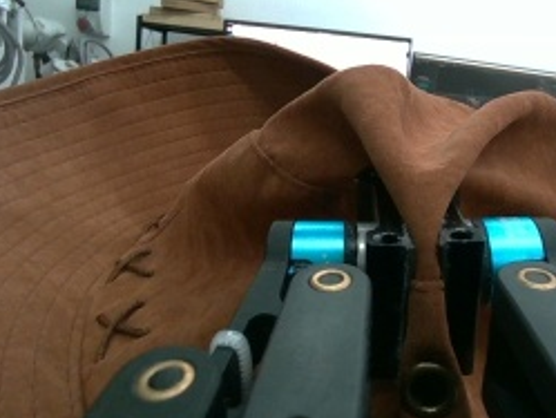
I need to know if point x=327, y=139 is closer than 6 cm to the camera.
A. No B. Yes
A
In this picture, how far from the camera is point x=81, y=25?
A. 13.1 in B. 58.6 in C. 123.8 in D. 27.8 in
C
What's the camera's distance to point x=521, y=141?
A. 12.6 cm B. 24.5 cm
A
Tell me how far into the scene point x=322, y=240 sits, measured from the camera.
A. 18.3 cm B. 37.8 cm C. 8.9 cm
C
